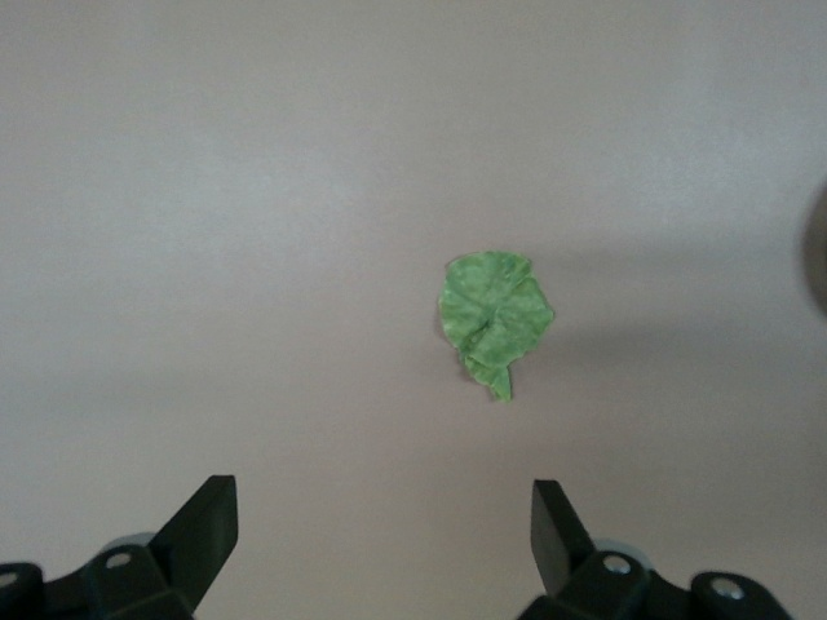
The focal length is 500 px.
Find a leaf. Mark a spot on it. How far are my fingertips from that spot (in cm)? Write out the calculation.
Where the fingertips would meet: pixel (386, 504), depth ~ 16.4 cm
Leaf: pixel (495, 313), depth ~ 48.9 cm
Forward = object depth - fingertip depth = 48.9 - 16.4 = 32.5 cm
Right of the fingertips ~ 8.6 cm
Down from the fingertips ~ -6.5 cm
Total distance = sqrt(forward**2 + right**2 + down**2) = sqrt(32.5**2 + 8.6**2 + (-6.5)**2) = 34.2 cm
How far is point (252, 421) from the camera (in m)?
0.521
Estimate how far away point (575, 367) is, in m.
0.506
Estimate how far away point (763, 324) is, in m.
0.496
